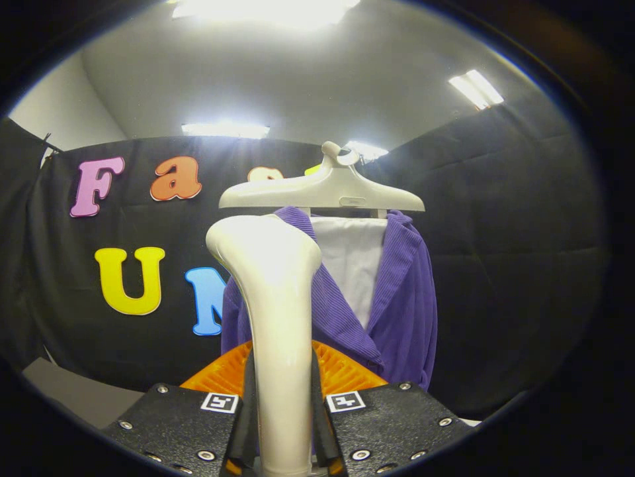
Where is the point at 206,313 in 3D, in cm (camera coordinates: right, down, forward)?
(-41.0, 32.8, 69.5)

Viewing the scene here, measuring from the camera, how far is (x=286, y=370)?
0.095 meters

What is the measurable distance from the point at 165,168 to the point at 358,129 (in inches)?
110.93

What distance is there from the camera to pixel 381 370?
28.0 centimetres

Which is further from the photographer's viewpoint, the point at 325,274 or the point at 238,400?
the point at 325,274

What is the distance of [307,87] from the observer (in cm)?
178.6

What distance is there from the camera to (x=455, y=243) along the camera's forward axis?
2.388 ft

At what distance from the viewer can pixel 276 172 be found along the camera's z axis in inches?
39.15

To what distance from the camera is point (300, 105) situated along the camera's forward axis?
2.128m

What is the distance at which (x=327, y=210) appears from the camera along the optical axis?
13.40 inches

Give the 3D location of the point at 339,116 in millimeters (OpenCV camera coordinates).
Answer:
(364, -1816, 2424)

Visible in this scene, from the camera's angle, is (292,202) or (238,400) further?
(292,202)

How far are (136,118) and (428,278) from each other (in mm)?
2965

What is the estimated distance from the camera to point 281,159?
102.6 centimetres

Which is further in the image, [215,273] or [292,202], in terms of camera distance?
[215,273]

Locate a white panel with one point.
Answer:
[352,265]

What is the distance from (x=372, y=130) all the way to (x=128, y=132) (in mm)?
3352

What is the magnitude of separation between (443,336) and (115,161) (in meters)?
1.666
